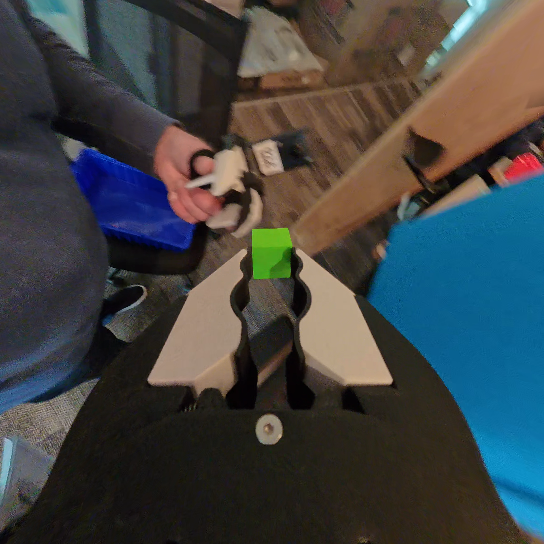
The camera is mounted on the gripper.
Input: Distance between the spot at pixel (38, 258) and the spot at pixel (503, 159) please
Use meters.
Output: 2.253m
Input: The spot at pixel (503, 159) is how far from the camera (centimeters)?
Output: 148.3cm
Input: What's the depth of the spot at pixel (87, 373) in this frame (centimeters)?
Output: 52.6cm
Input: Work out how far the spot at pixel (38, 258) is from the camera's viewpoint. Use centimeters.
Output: 20.5cm
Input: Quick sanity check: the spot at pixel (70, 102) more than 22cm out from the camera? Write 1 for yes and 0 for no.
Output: 1
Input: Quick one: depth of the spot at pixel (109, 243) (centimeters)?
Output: 83.6cm
